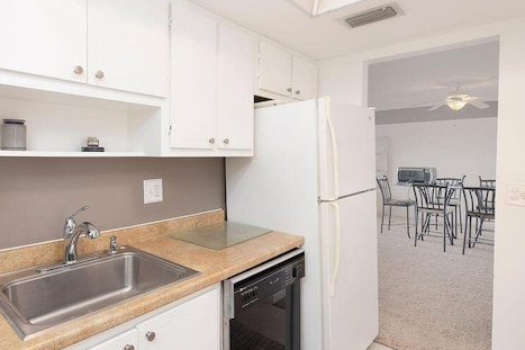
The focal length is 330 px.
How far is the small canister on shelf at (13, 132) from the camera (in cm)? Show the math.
Opposite edges: (13, 118), (13, 150)
Physical span ≈ 12.5 cm
Apparent span = 150 - 118 = 32 px
Distance = focal length × physical span / apparent span = 330 × 12.5 / 32 = 128.9 cm
